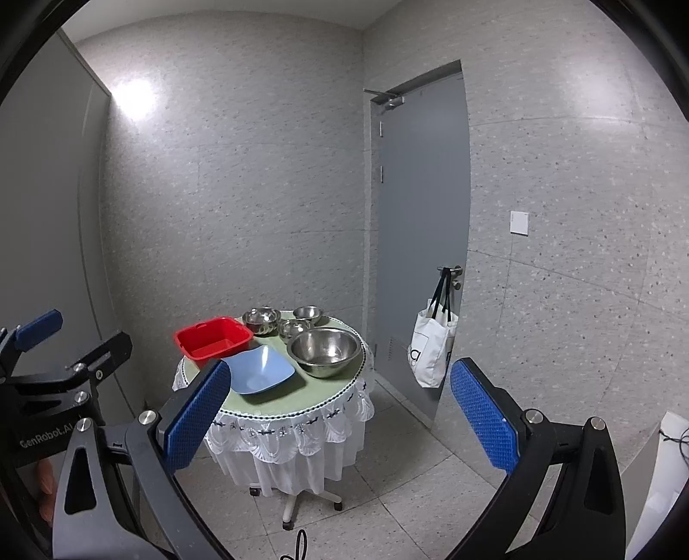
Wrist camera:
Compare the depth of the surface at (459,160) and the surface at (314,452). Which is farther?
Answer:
Between the surface at (459,160) and the surface at (314,452), the greater distance from the camera belongs to the surface at (459,160).
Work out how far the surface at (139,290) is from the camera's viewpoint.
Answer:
Seen from the camera, the surface at (139,290) lies at a depth of 1316 millimetres.
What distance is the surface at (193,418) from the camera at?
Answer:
The camera sees the surface at (193,418) at a depth of 72 millimetres.
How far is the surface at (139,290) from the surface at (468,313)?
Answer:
Going straight from the surface at (139,290) to the surface at (468,313) covers 1851 millimetres.
